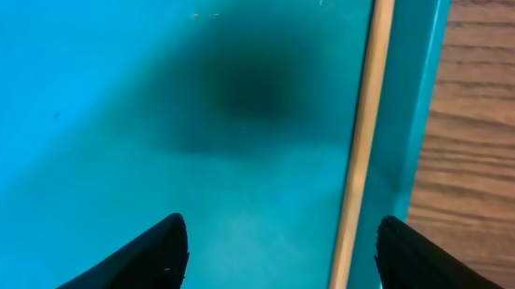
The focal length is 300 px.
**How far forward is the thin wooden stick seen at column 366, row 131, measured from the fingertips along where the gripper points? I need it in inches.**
1.3

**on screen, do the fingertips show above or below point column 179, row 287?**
above

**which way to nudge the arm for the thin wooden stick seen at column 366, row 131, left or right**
right

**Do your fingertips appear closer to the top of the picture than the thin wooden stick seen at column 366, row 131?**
no

